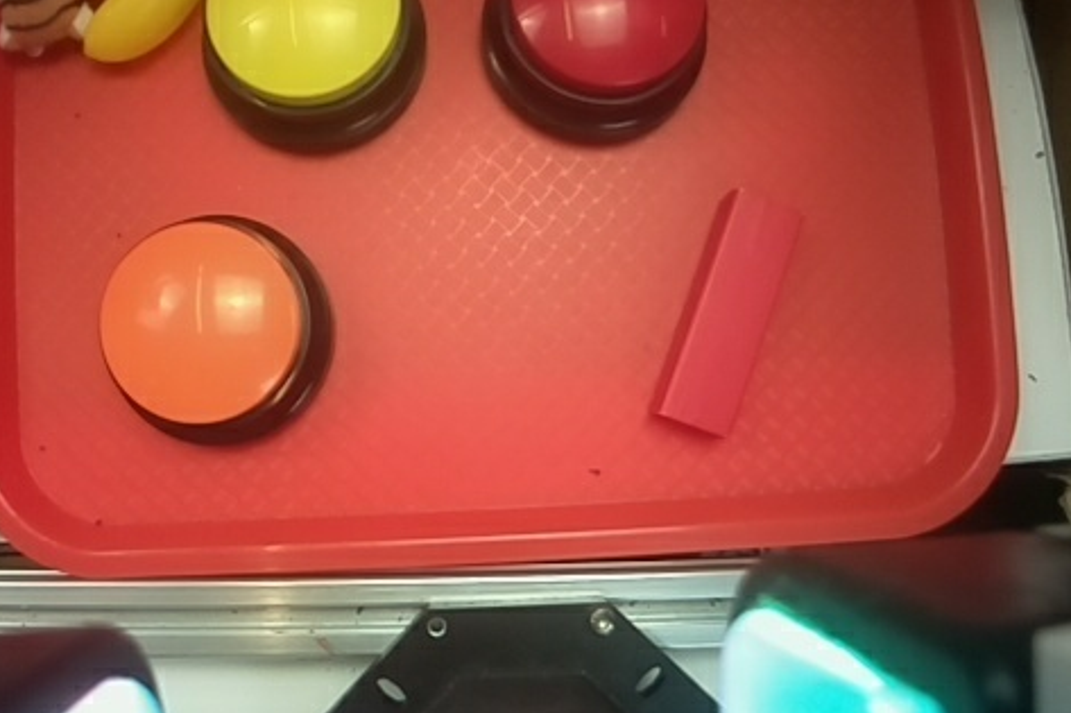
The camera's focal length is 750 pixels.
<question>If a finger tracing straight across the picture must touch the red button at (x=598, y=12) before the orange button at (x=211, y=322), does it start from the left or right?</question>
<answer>right</answer>
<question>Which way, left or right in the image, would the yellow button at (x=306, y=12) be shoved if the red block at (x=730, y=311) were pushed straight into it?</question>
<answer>left</answer>
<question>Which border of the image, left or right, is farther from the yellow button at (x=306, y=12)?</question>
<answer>right</answer>
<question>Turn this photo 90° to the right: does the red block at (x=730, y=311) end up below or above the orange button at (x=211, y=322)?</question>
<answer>below</answer>
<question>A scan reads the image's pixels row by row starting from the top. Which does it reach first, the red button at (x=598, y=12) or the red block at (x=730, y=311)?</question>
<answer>the red button</answer>
